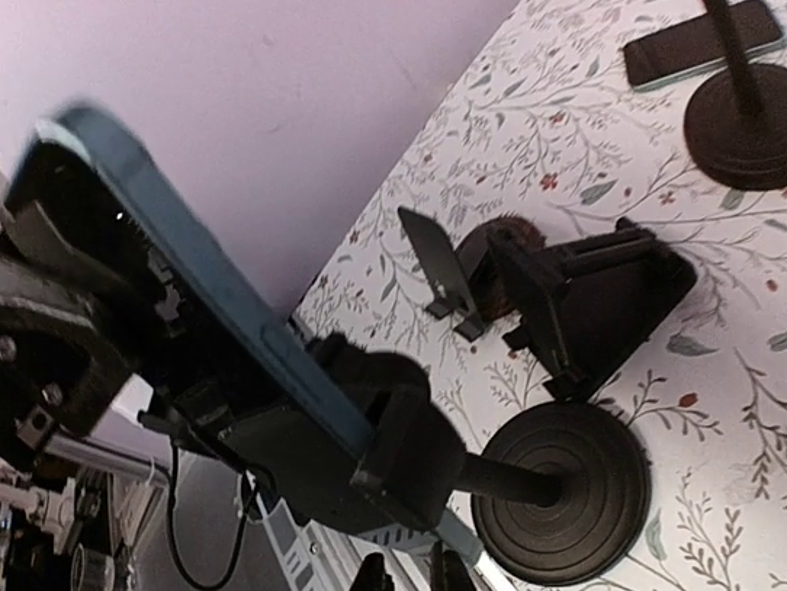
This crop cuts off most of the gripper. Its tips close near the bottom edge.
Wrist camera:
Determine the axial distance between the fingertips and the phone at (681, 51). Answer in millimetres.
326 millimetres
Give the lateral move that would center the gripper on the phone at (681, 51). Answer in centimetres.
right: 23.1 centimetres
